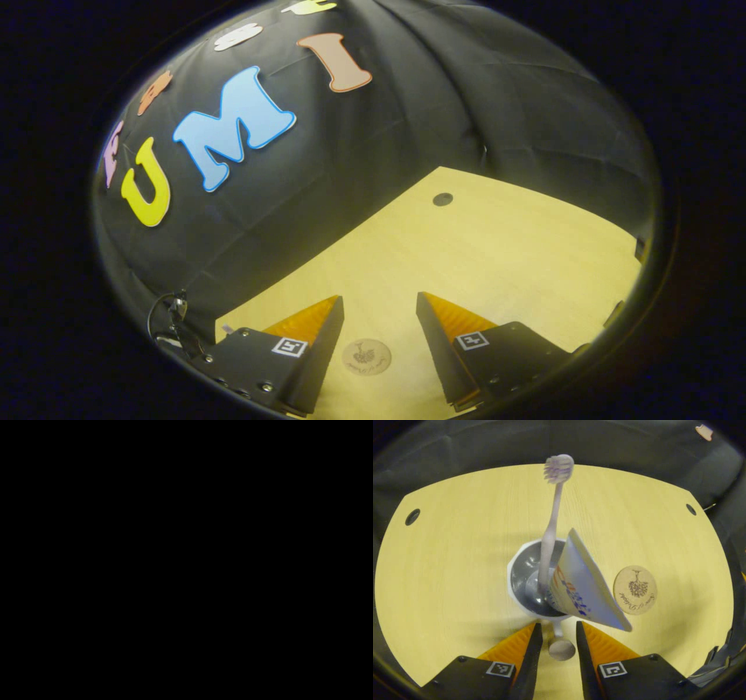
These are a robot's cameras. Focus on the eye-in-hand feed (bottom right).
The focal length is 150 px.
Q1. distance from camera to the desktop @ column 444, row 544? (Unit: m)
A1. 0.221 meters

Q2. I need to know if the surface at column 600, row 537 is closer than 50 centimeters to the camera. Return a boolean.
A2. true

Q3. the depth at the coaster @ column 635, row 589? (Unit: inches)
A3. 9.3 inches

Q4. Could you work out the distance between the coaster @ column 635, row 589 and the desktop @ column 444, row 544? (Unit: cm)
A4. 36.8 centimeters

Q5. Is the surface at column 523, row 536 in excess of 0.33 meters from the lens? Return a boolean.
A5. false

